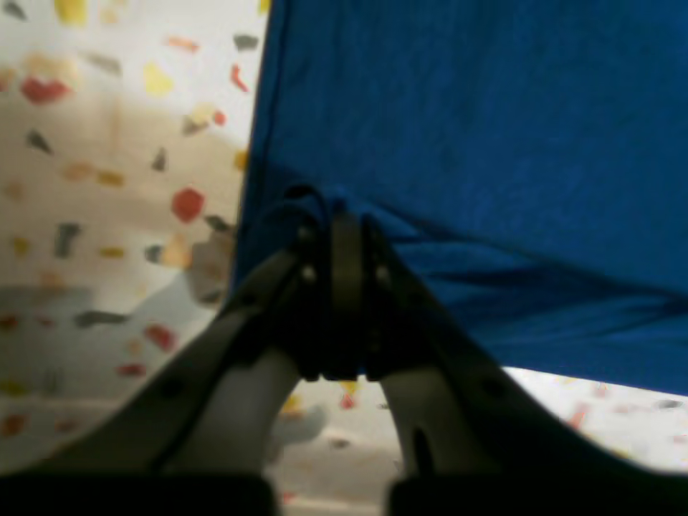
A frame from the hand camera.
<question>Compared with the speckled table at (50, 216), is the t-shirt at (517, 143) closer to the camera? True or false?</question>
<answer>False</answer>
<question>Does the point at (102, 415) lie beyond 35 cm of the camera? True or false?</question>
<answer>False</answer>
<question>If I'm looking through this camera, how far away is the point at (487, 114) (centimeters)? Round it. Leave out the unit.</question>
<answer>19</answer>
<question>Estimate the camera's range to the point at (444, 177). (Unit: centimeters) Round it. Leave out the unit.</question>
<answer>19</answer>
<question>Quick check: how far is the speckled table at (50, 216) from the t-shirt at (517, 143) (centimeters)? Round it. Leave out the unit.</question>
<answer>21</answer>
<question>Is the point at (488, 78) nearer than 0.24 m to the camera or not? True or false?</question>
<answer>True</answer>
